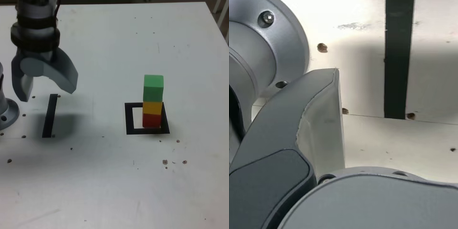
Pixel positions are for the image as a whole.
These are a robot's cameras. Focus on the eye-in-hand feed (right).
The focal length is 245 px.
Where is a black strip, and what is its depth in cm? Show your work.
Position in the image: (401, 30)
Opposite edges: (385, 31), (412, 31)
Size in pixels = 412 − 385 = 27 px
Physical size ≈ 1.9 cm
Depth = focal length × physical size ÷ size in pixels = 245 × 1.9 ÷ 27 = 17.2 cm
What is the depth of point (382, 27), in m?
0.186
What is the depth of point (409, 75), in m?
0.205
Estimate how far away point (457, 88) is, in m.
0.202
